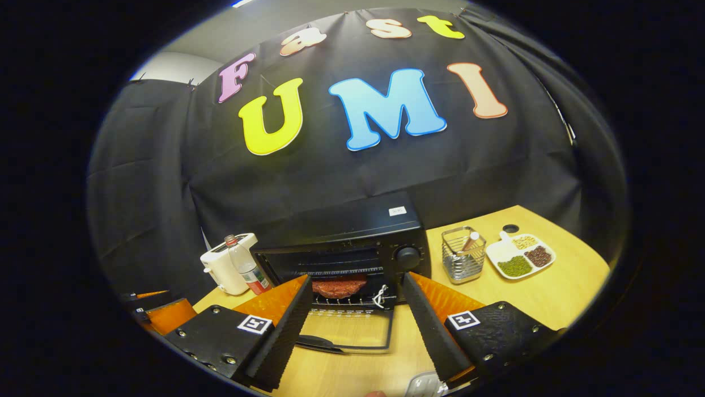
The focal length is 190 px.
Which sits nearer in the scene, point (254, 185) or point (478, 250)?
point (478, 250)

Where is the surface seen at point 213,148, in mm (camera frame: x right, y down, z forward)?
(-672, -280, 662)

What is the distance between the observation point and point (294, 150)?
2.044ft

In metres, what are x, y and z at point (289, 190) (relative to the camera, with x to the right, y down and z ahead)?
(-0.236, -0.033, 0.659)

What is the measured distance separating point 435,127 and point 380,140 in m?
0.194

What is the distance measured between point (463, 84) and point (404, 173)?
0.468 meters

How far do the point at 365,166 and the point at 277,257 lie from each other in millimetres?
408

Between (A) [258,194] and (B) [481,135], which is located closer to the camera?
(B) [481,135]

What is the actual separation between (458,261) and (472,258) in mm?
30

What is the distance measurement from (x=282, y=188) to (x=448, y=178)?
597mm

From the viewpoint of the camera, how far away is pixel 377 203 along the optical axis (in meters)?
0.438

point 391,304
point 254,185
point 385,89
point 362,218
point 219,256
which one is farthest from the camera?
point 254,185

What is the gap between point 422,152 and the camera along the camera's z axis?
0.540 metres

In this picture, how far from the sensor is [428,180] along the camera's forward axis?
0.555 meters

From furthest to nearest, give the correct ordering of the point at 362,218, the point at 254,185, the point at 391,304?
the point at 254,185 > the point at 362,218 > the point at 391,304

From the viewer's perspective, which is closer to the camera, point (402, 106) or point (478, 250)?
point (478, 250)

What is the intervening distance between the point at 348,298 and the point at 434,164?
1.630 feet

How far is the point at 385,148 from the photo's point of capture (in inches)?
22.15

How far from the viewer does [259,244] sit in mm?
347

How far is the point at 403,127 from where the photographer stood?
534 millimetres

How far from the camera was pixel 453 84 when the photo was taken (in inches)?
18.04

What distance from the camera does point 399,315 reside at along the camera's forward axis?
0.883 feet

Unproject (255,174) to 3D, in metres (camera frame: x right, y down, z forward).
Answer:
(-0.396, -0.110, 0.664)
